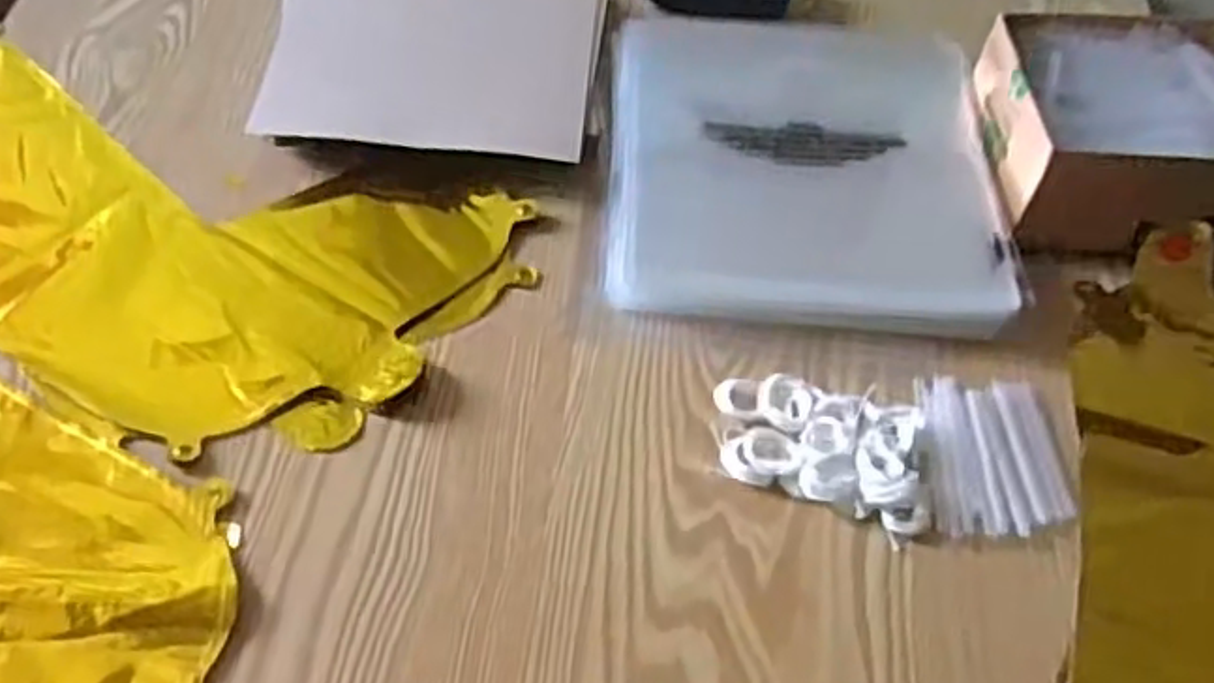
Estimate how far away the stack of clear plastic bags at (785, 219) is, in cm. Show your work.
Edges: (605, 191), (996, 191)
Real size: about 22.8 cm
Size in pixels = 996 - 605 = 391 px
Focal length: about 1070 px
Depth = focal length * real size / size in pixels = 1070 * 22.8 / 391 = 62.4 cm
